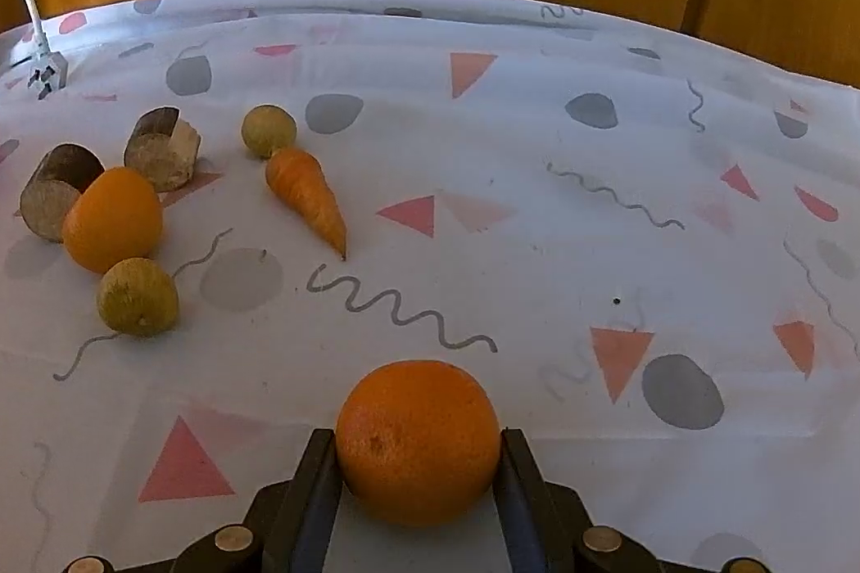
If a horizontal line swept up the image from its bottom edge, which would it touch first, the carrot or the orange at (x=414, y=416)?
the orange
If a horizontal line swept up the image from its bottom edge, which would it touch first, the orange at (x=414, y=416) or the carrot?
the orange
